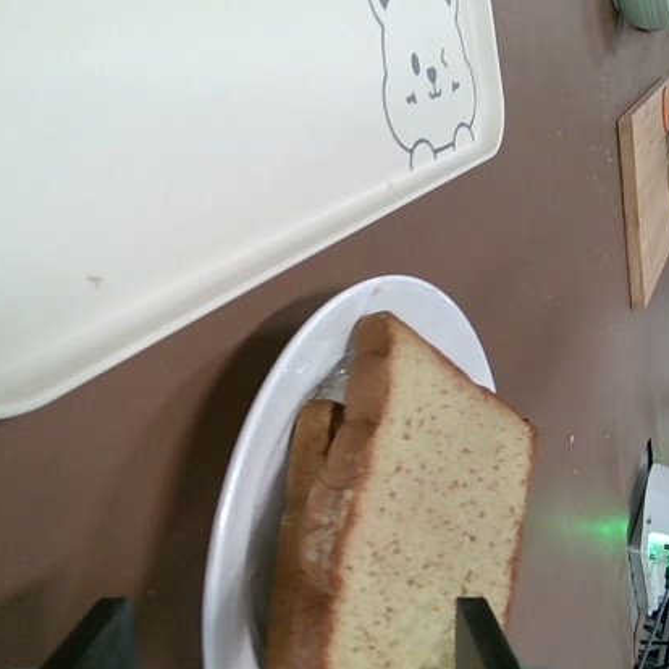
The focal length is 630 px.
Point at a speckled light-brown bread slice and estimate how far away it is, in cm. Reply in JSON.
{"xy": [416, 506], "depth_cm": 23.1}
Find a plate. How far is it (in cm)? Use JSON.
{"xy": [239, 559], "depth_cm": 20.3}
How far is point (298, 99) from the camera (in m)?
0.252
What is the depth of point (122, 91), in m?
0.186
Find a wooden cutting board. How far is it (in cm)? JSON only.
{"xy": [642, 126], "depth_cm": 75.2}
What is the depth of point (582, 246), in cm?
60.2
